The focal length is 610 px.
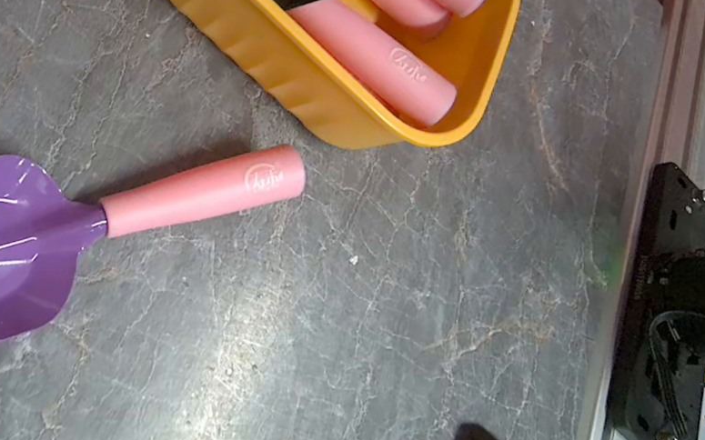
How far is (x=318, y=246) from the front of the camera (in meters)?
0.347

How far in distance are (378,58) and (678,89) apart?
15.42 inches

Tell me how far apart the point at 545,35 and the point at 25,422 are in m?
0.438

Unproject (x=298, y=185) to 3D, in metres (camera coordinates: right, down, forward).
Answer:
(-0.027, -0.016, 0.307)

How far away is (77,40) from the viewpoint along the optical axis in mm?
263

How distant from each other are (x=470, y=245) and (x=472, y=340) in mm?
52

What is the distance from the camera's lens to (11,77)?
0.240 metres

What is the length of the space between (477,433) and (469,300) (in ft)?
1.032

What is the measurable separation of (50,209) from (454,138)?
0.194m

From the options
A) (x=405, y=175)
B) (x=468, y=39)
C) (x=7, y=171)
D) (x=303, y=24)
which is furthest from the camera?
(x=405, y=175)

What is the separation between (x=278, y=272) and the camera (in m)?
0.327

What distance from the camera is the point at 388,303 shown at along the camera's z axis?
14.73 inches

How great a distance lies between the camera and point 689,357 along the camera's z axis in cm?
52.4

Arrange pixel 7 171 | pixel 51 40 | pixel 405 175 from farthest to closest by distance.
pixel 405 175
pixel 51 40
pixel 7 171

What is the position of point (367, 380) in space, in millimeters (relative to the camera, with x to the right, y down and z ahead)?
(2, 76, 357)

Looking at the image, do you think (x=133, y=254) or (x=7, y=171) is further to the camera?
(x=133, y=254)

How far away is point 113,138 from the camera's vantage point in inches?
10.70

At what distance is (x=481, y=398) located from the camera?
1.348ft

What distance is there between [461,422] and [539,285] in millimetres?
108

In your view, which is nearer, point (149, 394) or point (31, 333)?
point (31, 333)

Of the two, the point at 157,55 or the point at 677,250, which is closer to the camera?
the point at 157,55

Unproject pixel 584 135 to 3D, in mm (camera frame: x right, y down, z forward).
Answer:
(157, -63, 524)

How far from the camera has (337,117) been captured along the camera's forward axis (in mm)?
321
